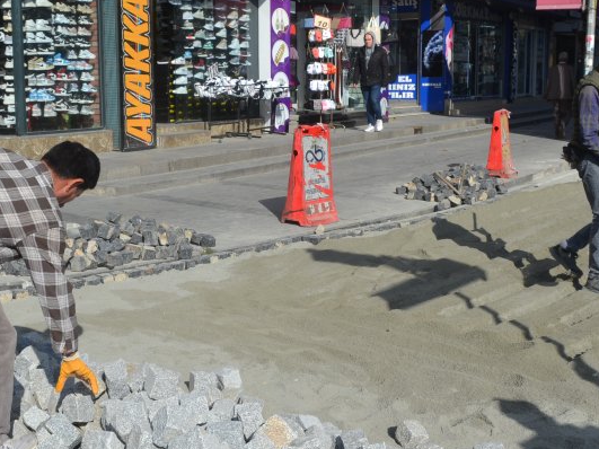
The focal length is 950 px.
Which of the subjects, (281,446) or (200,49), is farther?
(200,49)

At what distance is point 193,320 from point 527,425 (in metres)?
2.54

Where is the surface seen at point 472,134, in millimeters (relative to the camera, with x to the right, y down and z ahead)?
(4054, -2113, 22686)

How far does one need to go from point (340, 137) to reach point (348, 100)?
467 centimetres

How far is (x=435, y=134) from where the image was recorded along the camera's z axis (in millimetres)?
21758

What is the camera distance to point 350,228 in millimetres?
10004

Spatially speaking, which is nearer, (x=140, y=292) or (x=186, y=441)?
(x=186, y=441)

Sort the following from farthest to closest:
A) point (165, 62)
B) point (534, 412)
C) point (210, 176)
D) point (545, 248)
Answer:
1. point (165, 62)
2. point (210, 176)
3. point (545, 248)
4. point (534, 412)

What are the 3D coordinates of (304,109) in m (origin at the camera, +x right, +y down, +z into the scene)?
(0.10, -2.68, 22.29)

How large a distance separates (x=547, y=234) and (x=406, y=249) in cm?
185

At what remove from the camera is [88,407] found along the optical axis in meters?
4.43

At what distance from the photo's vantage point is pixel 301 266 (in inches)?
323

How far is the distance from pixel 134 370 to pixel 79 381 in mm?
497

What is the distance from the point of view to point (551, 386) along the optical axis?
544cm

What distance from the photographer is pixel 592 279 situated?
7.64 m

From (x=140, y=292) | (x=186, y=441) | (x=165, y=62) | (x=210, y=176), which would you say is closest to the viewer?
(x=186, y=441)

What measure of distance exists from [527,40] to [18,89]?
89.2ft

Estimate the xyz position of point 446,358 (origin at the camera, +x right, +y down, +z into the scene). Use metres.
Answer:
(0.89, 0.82, 5.86)

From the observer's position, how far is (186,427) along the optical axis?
4.22 metres

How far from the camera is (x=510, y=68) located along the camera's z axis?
34.6 meters

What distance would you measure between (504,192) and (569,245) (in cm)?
459

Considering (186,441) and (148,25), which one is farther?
(148,25)

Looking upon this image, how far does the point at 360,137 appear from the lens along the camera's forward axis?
65.5 feet
